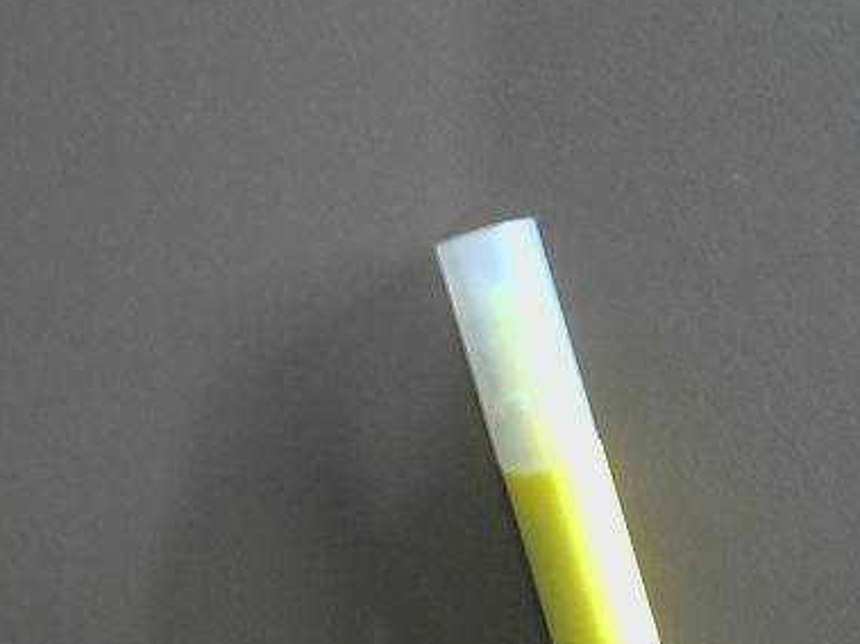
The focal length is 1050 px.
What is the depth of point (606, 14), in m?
0.162
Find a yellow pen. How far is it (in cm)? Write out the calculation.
Position in the image: (577, 613)
Opposite edges: (530, 564), (628, 535)
Size in pixels = sqrt((628 - 530)^2 + (564 - 535)^2) = 102 px
True size: about 1.5 cm
Depth = focal length * true size / size in pixels = 1050 * 1.5 / 102 = 15.4 cm
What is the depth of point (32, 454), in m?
0.162
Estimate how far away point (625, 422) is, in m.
0.163
